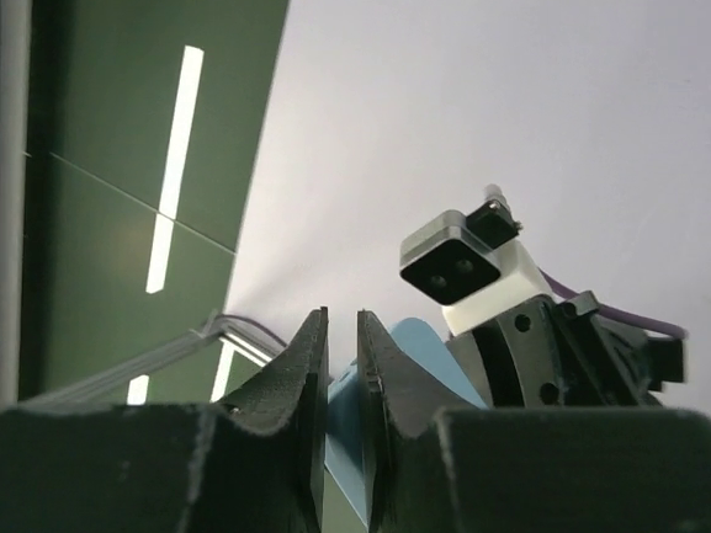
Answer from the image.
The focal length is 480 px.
* **range to pixel [147, 291] (feet):** 4.6
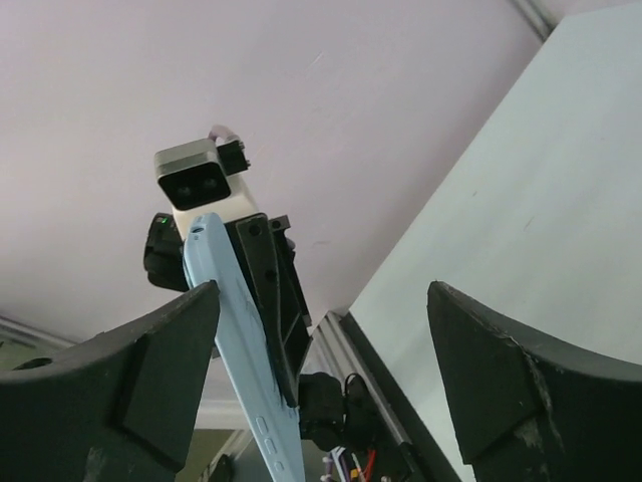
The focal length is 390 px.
* **range to pixel [411, 377] (feet):** 2.0
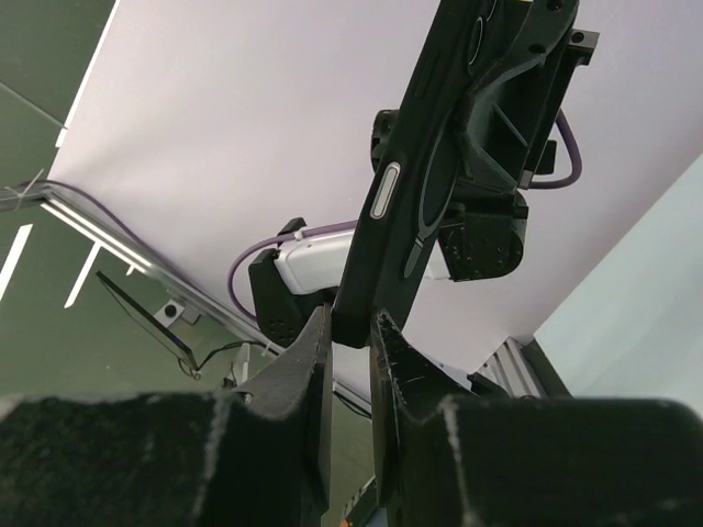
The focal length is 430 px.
* **range to pixel [114, 115] (feet):** 2.6
